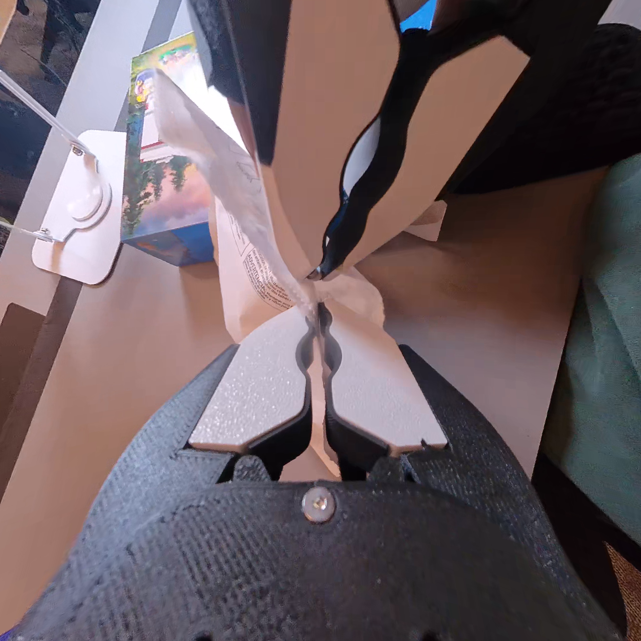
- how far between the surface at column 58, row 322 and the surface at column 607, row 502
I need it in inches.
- They're about 24.6 inches apart.
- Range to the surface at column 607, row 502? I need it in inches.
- Approximately 7.9 inches.
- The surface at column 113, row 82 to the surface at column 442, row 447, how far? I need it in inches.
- Roughly 25.4 inches.
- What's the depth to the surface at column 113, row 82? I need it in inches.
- Estimated at 16.7 inches.
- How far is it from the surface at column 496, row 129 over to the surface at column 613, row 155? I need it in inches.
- About 9.6 inches apart.
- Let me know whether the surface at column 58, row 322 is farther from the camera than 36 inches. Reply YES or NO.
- NO
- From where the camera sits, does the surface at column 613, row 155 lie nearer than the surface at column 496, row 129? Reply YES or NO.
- NO
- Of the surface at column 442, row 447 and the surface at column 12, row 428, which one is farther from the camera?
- Probably the surface at column 12, row 428.
